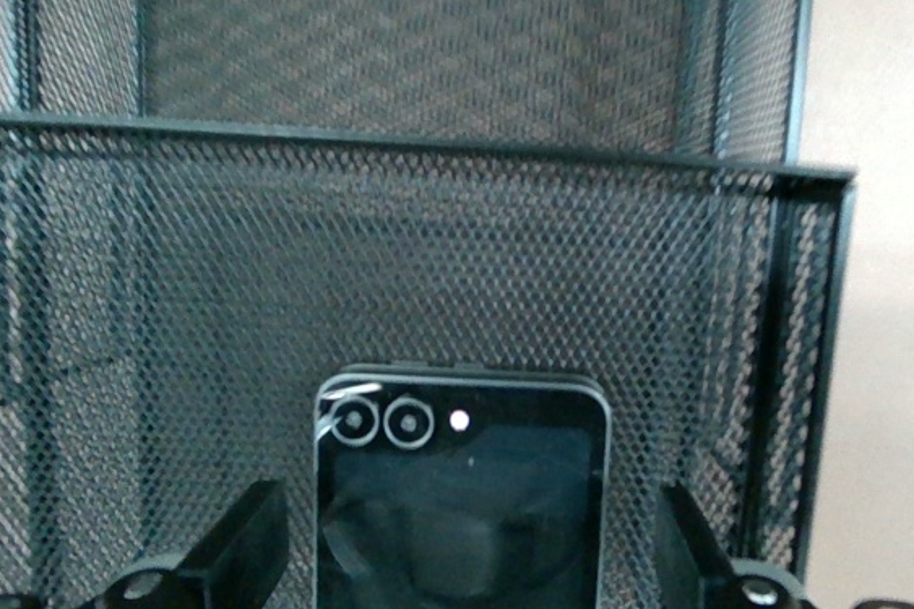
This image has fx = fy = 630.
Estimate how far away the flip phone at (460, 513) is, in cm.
15.3
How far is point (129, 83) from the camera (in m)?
0.268
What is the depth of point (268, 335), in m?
0.283
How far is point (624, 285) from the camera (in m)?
0.282
